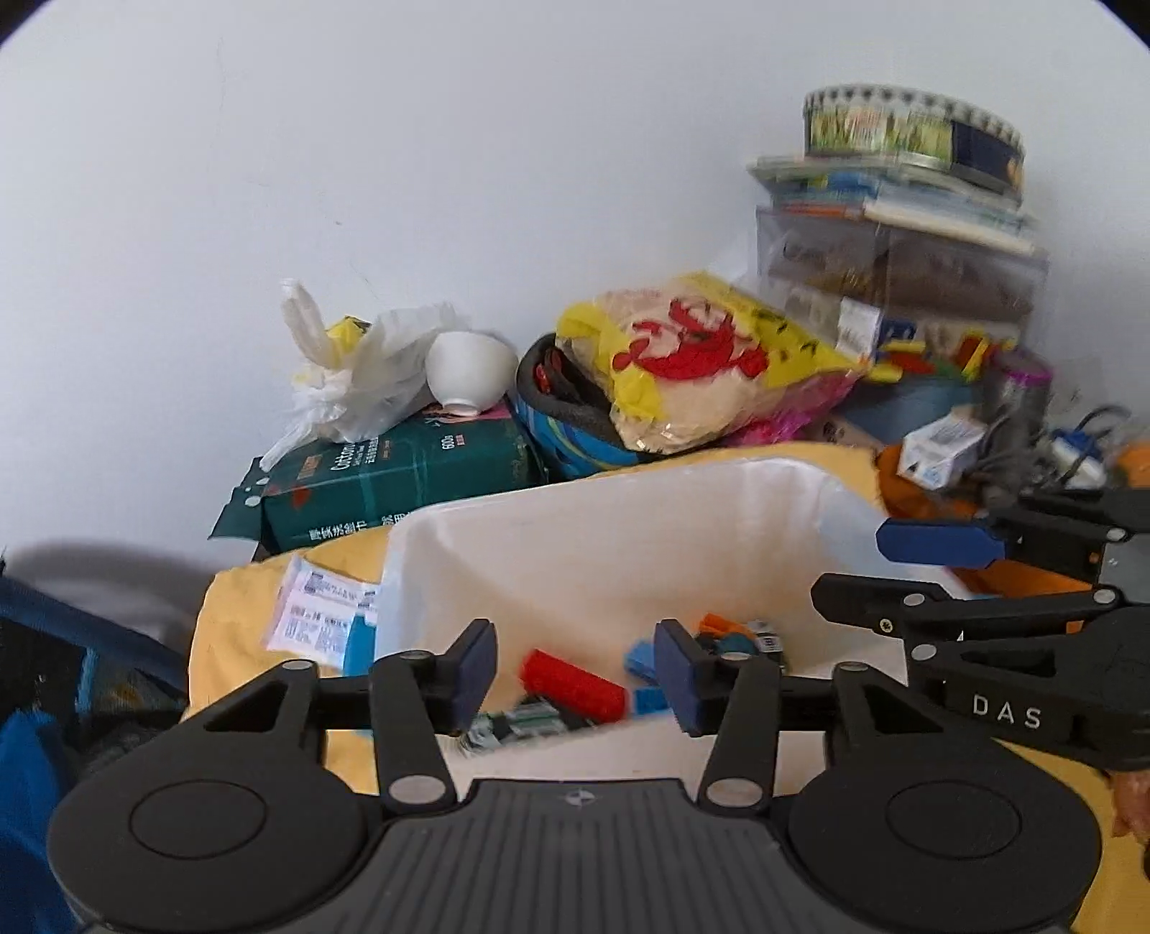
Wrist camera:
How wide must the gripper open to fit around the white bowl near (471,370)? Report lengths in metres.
about 0.09 m
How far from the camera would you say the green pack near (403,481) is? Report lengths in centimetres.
about 46 cm
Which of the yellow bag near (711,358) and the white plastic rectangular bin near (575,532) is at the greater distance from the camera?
the yellow bag
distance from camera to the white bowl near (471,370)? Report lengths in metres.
about 0.50 m
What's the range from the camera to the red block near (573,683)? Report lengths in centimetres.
about 33 cm
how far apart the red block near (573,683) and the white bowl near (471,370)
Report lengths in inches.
about 12 in
